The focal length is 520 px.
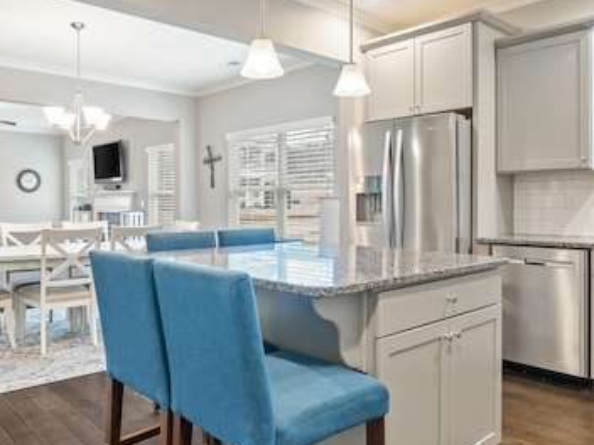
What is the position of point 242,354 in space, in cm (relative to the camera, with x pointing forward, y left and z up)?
(132, 14, -34)

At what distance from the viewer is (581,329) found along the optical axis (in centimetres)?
322

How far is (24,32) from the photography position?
4371 millimetres

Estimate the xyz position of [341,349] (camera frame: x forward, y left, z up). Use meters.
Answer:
(1.76, -0.15, -0.43)

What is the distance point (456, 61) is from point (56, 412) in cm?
336

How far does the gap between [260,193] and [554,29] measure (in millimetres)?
3499

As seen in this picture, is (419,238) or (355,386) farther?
(419,238)

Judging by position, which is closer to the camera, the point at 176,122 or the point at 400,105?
the point at 400,105

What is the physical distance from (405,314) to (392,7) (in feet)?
10.2

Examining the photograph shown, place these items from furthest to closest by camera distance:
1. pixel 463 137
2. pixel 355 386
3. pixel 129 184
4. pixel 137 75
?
pixel 129 184 → pixel 137 75 → pixel 463 137 → pixel 355 386

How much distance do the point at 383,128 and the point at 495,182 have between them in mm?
871

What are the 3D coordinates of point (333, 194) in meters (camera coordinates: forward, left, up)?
(5.26, -0.35, 0.28)

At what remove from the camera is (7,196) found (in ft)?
32.6

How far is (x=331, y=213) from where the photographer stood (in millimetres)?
4522

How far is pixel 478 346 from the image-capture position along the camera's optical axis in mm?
2125

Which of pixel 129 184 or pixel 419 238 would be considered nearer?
pixel 419 238

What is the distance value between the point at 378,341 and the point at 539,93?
8.61ft

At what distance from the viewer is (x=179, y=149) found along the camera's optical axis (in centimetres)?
695

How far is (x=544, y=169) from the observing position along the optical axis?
11.8 feet

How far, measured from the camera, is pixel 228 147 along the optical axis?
6.48 meters

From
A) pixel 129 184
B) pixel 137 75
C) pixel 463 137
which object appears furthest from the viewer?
pixel 129 184

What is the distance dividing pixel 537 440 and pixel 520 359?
3.20ft

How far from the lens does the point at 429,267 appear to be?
193 centimetres
